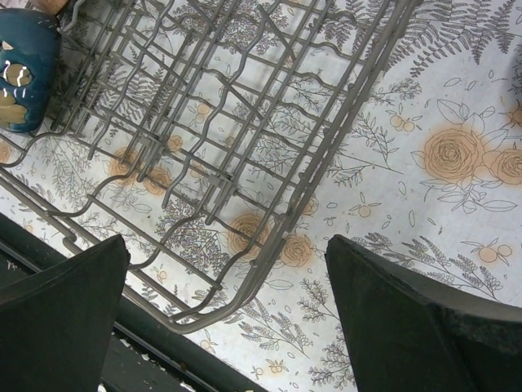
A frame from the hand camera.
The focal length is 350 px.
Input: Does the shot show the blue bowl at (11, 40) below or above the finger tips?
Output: above
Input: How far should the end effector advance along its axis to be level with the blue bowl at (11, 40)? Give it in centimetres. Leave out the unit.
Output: 21.1
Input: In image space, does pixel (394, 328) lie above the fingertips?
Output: no
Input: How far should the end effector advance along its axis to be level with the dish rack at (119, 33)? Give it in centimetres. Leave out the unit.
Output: 29.7
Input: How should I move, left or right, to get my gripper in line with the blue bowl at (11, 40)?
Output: left
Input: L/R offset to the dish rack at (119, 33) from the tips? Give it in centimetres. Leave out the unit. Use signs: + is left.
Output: +11.6
